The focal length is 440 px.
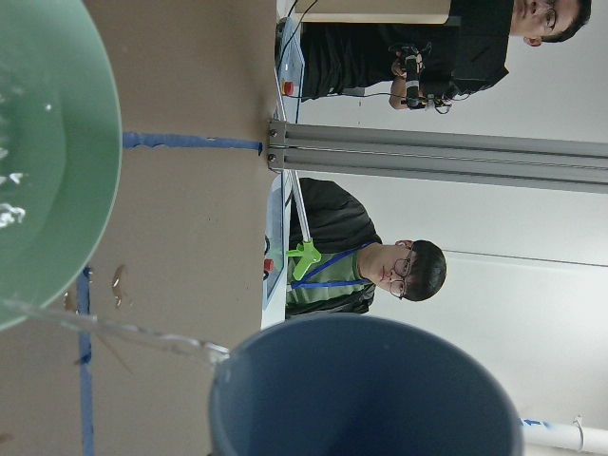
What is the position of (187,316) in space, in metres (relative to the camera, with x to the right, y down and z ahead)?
(-0.106, 0.081, 0.395)

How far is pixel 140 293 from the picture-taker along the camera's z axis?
0.309 meters

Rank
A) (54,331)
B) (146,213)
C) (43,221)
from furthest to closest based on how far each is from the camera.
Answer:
(146,213), (54,331), (43,221)

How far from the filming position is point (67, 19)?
16.0 centimetres

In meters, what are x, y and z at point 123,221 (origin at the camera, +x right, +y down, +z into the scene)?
(-0.116, -0.003, 0.281)

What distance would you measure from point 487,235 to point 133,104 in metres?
2.446

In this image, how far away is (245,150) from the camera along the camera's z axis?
0.513m

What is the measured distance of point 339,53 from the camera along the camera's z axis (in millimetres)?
1519

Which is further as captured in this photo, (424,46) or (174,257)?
(424,46)

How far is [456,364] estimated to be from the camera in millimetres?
153

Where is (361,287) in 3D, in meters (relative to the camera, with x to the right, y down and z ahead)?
(0.196, 0.211, 1.527)

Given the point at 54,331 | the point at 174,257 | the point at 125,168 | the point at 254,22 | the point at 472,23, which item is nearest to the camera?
the point at 54,331

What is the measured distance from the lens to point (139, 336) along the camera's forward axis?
0.314 m

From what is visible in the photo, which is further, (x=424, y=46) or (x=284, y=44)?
(x=424, y=46)

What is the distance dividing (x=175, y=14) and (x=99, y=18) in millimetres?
94

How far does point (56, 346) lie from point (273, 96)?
17.73 inches

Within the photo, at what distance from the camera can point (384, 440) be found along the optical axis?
0.167 meters

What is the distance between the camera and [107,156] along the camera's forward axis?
0.188 meters

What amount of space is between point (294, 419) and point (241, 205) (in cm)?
37.1

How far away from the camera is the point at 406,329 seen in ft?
0.528

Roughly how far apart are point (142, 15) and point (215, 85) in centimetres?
12.9

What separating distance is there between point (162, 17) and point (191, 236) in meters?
0.173
